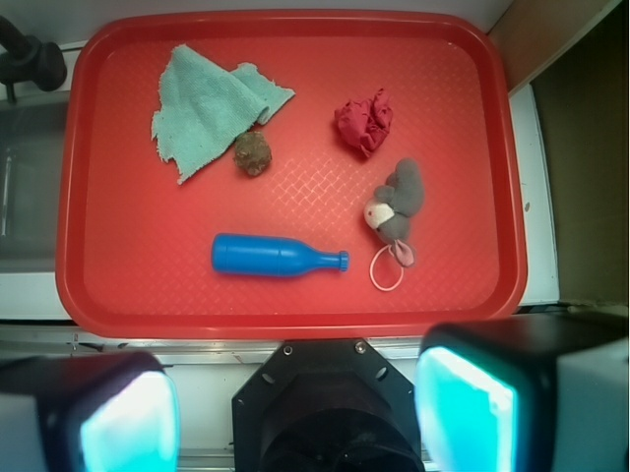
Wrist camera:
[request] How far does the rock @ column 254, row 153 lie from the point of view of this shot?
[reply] About 30 cm.
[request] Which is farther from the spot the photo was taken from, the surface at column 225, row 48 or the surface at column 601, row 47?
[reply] The surface at column 225, row 48.
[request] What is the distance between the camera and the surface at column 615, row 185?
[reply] About 25 cm.
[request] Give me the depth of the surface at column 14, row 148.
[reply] About 32 cm.
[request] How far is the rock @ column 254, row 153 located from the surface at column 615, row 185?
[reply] About 32 cm.
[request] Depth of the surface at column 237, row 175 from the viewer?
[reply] About 32 cm.
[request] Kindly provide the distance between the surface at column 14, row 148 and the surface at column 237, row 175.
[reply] About 25 cm.
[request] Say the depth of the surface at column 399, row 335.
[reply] About 30 cm.
